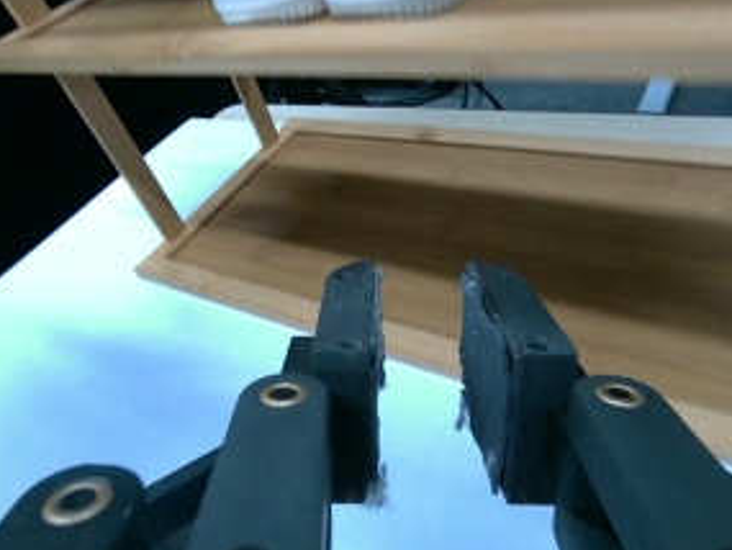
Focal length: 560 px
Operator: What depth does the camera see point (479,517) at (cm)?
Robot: about 25.3 centimeters
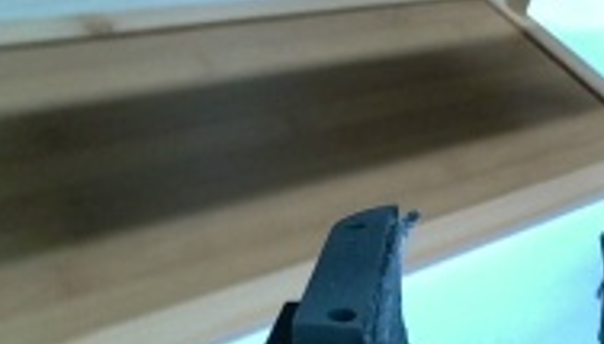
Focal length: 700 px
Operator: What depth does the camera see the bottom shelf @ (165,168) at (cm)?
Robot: about 34.5 centimeters
